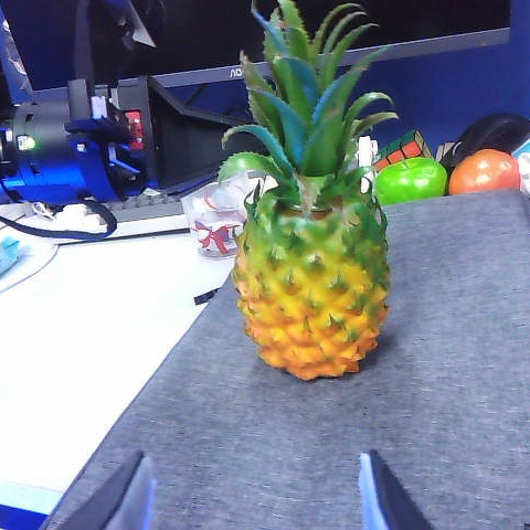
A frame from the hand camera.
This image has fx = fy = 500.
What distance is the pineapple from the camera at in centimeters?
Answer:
The depth is 27.8 cm.
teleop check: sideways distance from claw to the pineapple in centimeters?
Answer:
Close to 0.9 cm to the right.
